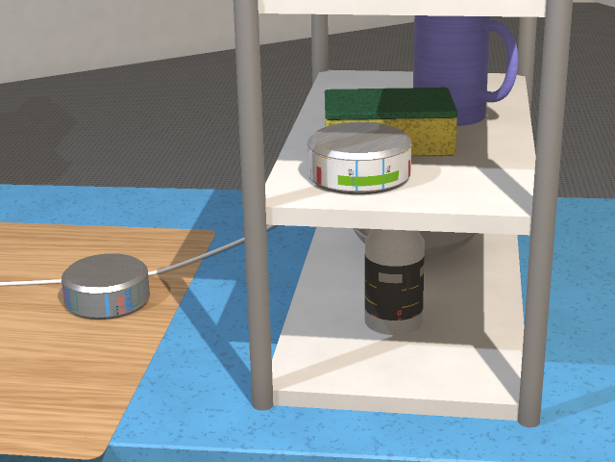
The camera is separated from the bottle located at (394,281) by 38.7 inches.
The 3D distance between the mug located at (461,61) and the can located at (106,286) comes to 15.7 inches.
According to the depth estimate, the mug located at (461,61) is 39.4 inches from the camera.
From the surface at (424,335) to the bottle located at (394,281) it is 2.4 inches.
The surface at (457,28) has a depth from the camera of 38.9 inches.
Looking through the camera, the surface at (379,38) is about 186.1 inches away.
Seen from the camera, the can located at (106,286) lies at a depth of 41.8 inches.
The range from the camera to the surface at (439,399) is 35.7 inches.
